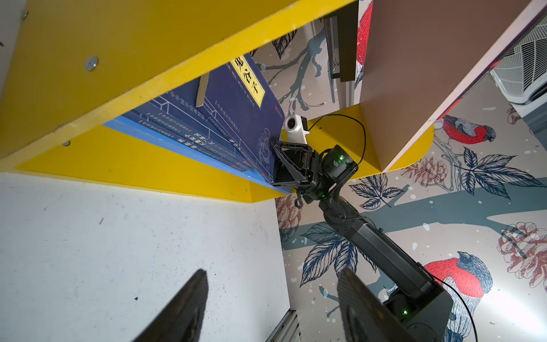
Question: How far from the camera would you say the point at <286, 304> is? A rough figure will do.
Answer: Approximately 0.71 meters.

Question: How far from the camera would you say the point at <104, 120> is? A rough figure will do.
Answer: Approximately 0.13 meters.

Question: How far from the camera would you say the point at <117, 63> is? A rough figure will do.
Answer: Approximately 0.12 meters.

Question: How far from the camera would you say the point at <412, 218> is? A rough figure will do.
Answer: Approximately 0.71 meters.

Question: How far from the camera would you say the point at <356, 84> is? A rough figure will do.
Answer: Approximately 0.75 meters.

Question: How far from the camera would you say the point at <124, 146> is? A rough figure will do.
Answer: Approximately 0.27 meters.

